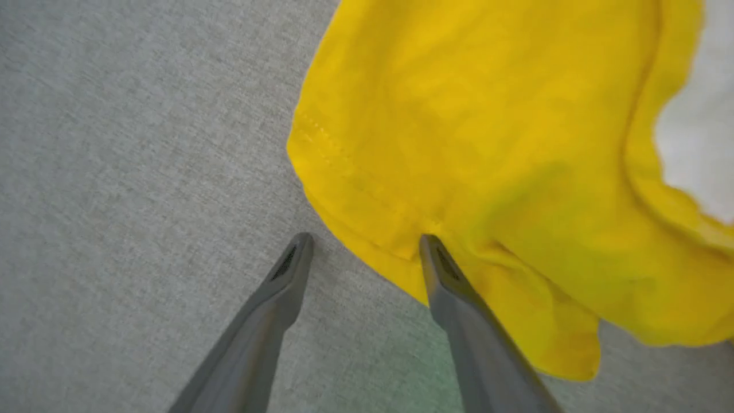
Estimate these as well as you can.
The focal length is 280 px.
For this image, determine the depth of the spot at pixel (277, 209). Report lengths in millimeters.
102 millimeters
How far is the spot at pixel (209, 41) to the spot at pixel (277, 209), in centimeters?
6.7 centimeters
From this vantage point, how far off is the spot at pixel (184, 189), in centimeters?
10.3 centimeters
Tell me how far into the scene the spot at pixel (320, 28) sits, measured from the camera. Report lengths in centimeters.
10.2 centimeters
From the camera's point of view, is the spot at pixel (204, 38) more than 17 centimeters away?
nope
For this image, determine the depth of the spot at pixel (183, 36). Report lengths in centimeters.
10.2 centimeters
